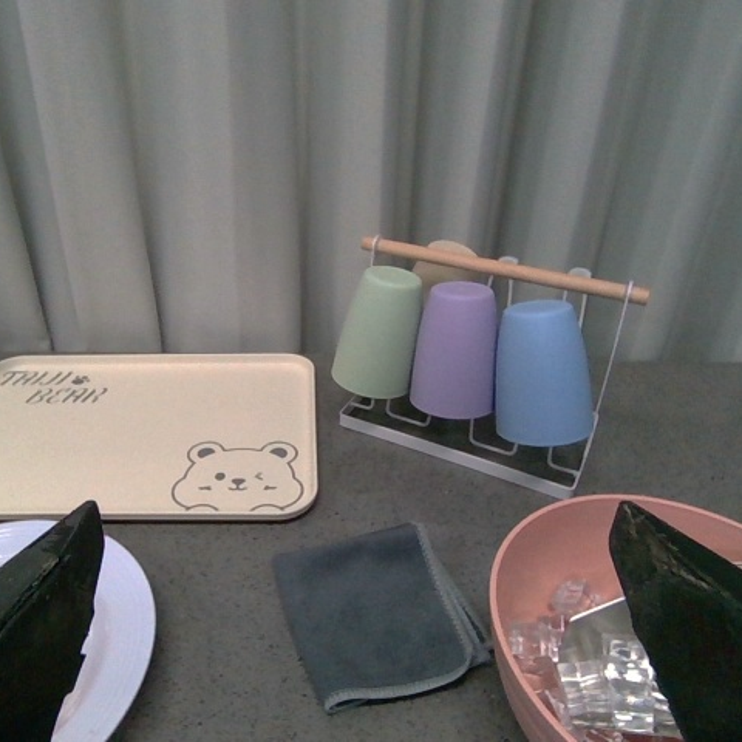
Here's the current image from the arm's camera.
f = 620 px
How far is the grey cloth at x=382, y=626 from the end of the gripper fingers?
Answer:
35.3 cm
